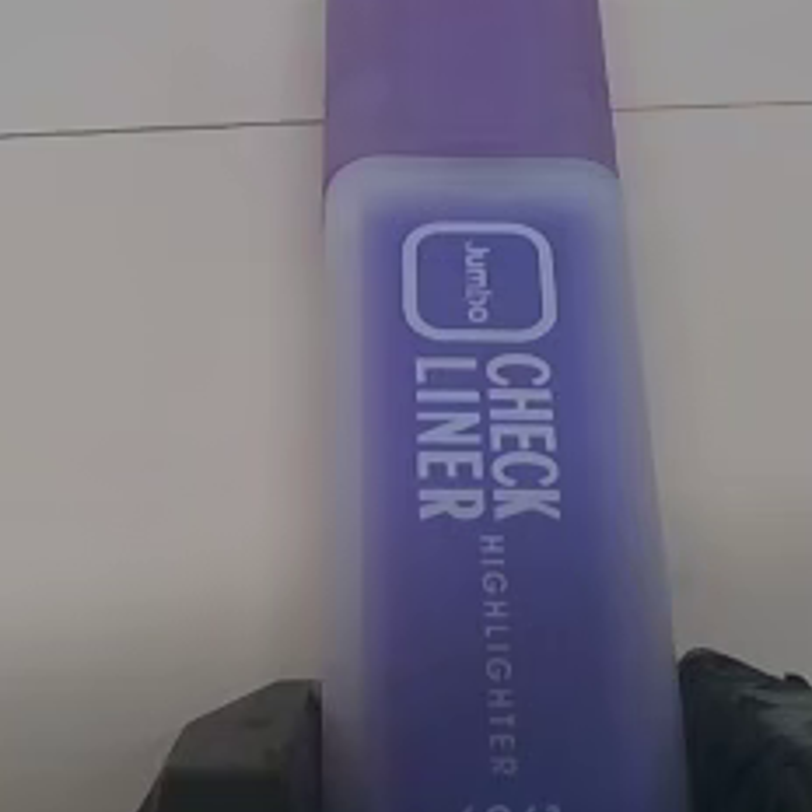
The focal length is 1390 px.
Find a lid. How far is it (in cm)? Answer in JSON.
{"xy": [467, 19], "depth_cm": 11.8}
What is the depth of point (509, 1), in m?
0.119
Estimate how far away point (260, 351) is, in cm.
13.3
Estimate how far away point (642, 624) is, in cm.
9.3
